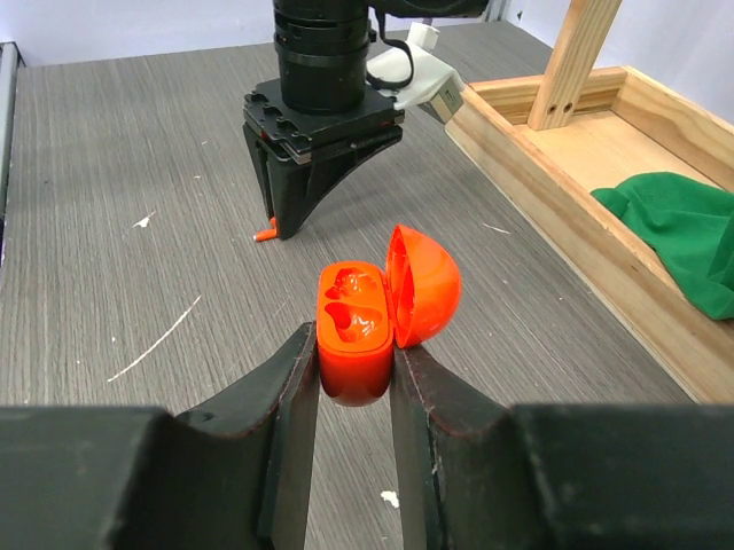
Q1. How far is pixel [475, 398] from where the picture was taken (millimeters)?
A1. 85 mm.

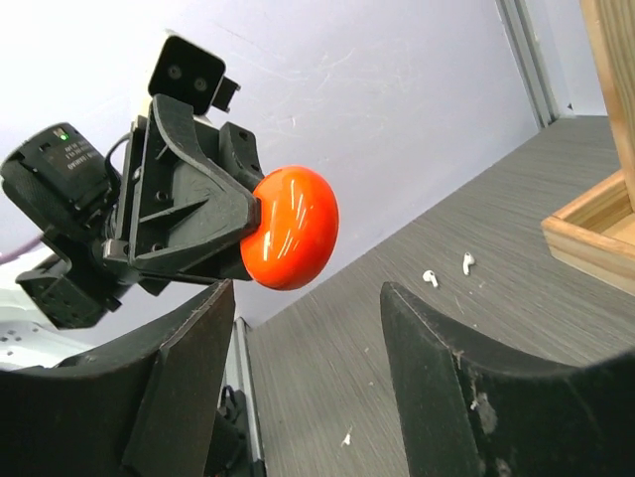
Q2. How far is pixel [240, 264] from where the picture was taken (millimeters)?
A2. 201 mm.

